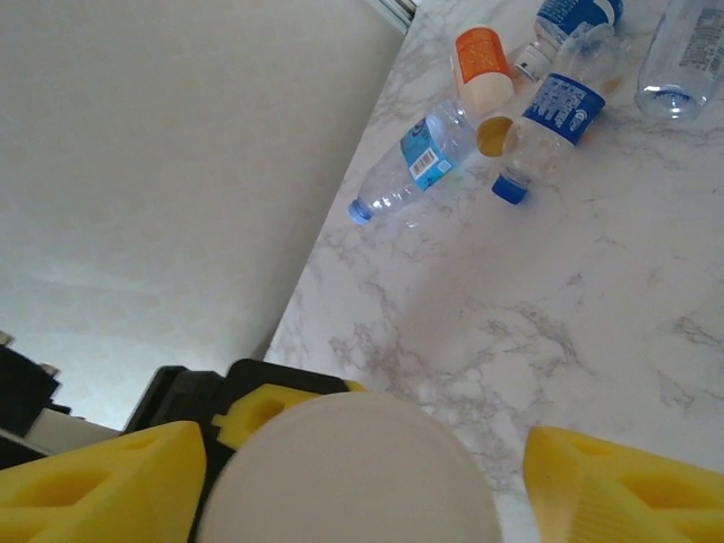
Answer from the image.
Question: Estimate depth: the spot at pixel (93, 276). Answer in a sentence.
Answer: The estimated depth of the spot at pixel (93, 276) from the camera is 25.3 inches.

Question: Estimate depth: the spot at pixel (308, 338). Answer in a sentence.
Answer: The estimated depth of the spot at pixel (308, 338) from the camera is 25.7 inches.

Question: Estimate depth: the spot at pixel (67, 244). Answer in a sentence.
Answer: The estimated depth of the spot at pixel (67, 244) from the camera is 24.3 inches.

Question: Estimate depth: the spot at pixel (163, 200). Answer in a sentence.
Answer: The estimated depth of the spot at pixel (163, 200) from the camera is 26.6 inches.

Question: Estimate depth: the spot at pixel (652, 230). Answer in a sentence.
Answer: The estimated depth of the spot at pixel (652, 230) from the camera is 12.9 inches.

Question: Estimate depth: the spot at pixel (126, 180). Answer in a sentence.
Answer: The estimated depth of the spot at pixel (126, 180) from the camera is 25.3 inches.

